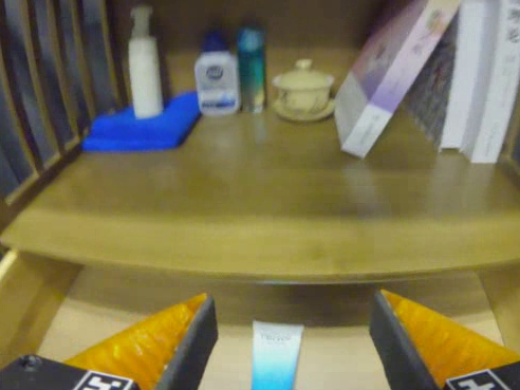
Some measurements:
Input: Checking: how far is the blue-and-white tube at (276, 373) from the white pump bottle at (145, 62) in cm? Round it.
Output: 48
Input: Checking: how far is the blue cloth at (142, 130) from the lidded cup at (302, 91) in cm? Round it.
Output: 22
Input: Width of the lidded cup please. (Unit: cm) Round it.
Output: 8
Input: Identify the one closer to the camera: the lidded cup or the blue-and-white tube.
Output: blue-and-white tube
Input: Please report the distance between the lens and the blue cloth. (Unit: cm) Round it.
Output: 40
